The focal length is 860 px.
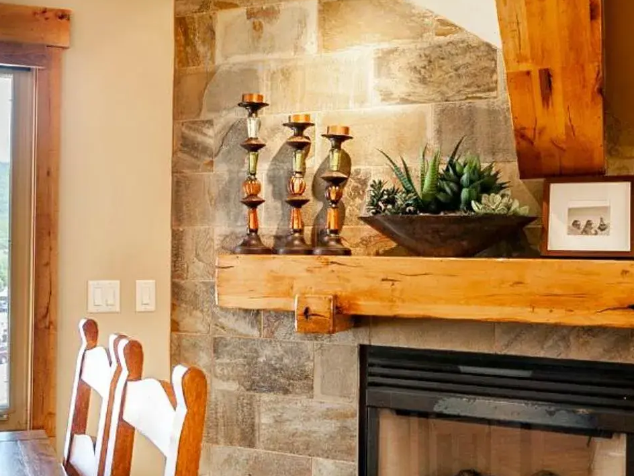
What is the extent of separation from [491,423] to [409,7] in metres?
1.28

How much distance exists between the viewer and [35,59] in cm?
276

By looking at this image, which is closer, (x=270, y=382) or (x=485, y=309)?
(x=485, y=309)

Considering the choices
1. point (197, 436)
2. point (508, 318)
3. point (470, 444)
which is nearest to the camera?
point (197, 436)

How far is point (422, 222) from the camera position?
2.40 m

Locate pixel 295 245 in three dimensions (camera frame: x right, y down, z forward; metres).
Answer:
(-0.07, 0.02, 2.61)

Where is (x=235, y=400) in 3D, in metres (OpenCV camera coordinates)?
(-0.28, 0.55, 2.85)

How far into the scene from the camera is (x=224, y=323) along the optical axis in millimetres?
2877

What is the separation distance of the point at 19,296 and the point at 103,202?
421mm

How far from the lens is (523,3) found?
1.99 m

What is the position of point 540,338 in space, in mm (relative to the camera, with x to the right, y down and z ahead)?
(632, 289, 2518)

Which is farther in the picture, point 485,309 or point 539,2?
point 485,309

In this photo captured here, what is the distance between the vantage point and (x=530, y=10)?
2.01 m

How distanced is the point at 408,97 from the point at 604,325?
2.96 ft

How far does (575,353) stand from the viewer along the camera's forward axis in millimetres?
2495

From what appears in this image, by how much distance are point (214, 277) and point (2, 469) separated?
1.16m

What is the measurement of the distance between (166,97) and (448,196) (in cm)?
110

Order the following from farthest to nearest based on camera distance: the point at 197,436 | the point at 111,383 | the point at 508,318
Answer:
1. the point at 508,318
2. the point at 111,383
3. the point at 197,436

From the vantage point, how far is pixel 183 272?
2943mm

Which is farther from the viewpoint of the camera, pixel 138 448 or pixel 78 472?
pixel 138 448

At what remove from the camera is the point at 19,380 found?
276cm

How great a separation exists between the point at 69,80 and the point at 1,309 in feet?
2.63

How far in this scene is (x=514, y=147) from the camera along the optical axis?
255cm
